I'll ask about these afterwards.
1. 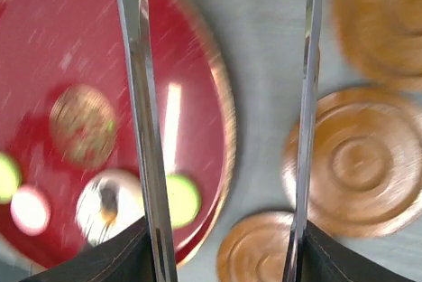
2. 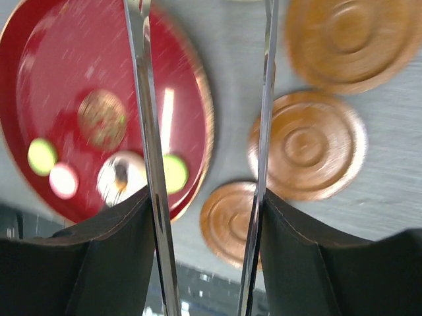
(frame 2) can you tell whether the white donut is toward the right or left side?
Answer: left
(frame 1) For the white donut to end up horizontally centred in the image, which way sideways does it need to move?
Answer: right
